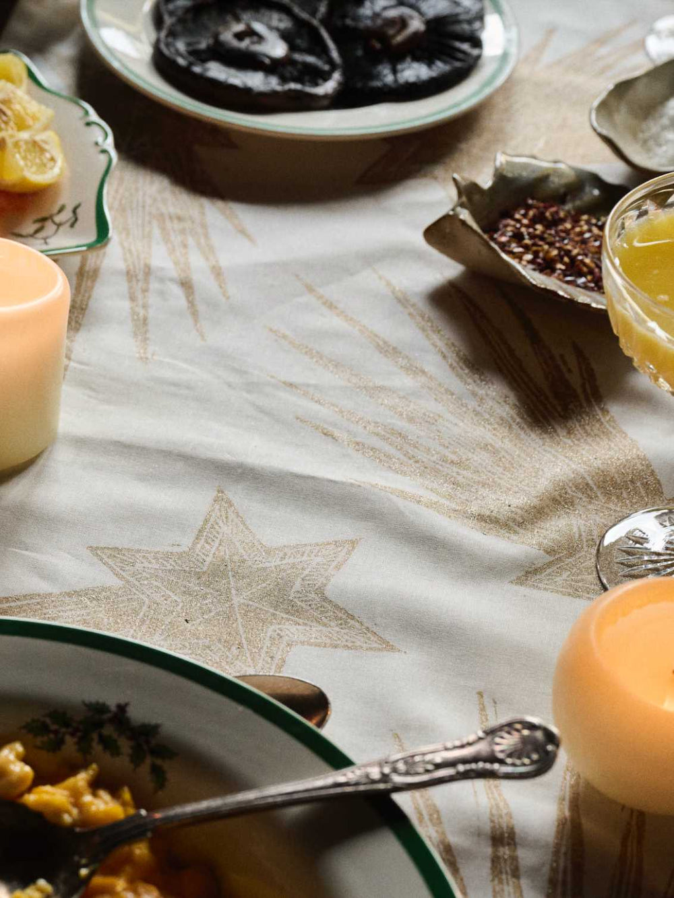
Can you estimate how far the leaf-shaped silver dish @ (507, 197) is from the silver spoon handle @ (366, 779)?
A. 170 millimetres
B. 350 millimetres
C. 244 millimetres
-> B
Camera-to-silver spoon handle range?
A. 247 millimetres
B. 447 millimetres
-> B
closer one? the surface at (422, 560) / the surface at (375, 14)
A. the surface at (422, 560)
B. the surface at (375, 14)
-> A
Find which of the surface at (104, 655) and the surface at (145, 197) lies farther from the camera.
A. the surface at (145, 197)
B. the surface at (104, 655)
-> A
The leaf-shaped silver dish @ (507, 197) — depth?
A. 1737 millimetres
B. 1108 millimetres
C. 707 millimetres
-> C
